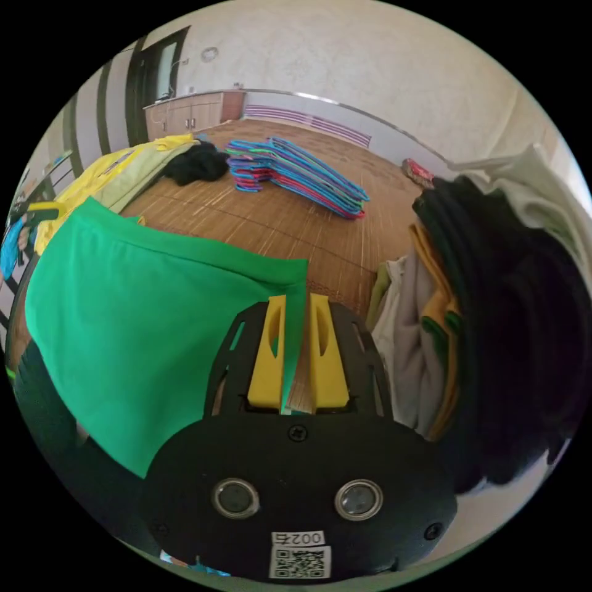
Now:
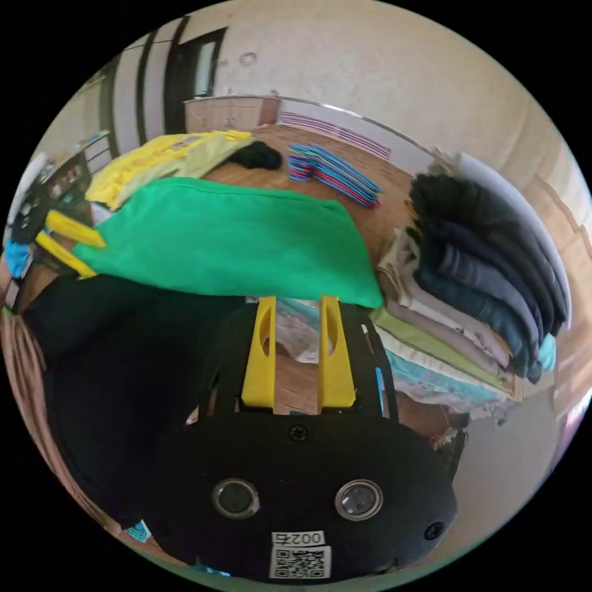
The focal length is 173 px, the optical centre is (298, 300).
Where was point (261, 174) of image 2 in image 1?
[196, 191]
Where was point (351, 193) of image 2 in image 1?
[323, 201]
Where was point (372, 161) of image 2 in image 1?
[351, 151]
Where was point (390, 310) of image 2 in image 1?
hidden
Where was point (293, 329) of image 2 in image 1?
hidden
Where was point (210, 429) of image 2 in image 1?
on the gripper
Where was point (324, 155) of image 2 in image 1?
[283, 152]
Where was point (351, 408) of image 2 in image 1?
on the gripper
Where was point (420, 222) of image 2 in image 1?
[458, 326]
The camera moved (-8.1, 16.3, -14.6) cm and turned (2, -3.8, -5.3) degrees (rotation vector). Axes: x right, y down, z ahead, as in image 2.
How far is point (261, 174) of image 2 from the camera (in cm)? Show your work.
In image 1: (196, 191)
Lens distortion: too large to triangulate
Depth ≈ 53.5 cm
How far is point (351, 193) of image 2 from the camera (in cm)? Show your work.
In image 1: (323, 201)
Lens distortion: too large to triangulate
Depth ≈ 57.5 cm
